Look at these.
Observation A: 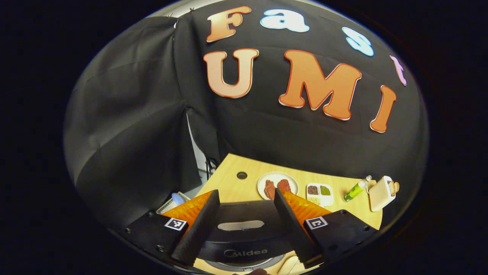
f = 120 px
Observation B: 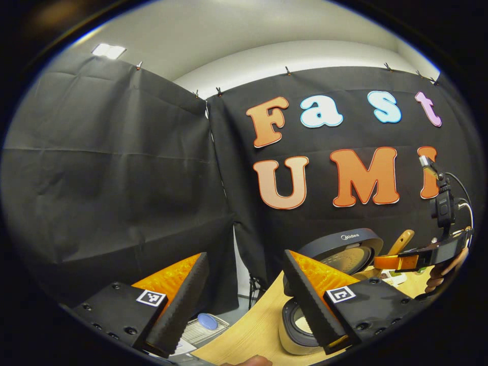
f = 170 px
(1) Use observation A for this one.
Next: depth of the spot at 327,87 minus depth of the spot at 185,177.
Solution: -56.2 centimeters
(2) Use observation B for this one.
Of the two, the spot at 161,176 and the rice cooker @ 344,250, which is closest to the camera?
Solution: The rice cooker @ 344,250
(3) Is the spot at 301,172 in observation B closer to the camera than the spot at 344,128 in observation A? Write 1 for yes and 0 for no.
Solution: 0
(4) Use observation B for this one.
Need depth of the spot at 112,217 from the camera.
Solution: 39.6 centimeters
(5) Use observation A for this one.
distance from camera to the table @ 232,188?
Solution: 53.1 centimeters
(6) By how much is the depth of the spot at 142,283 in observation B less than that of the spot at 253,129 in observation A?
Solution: 62.1 centimeters
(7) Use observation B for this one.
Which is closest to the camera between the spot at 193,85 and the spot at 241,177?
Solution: The spot at 241,177
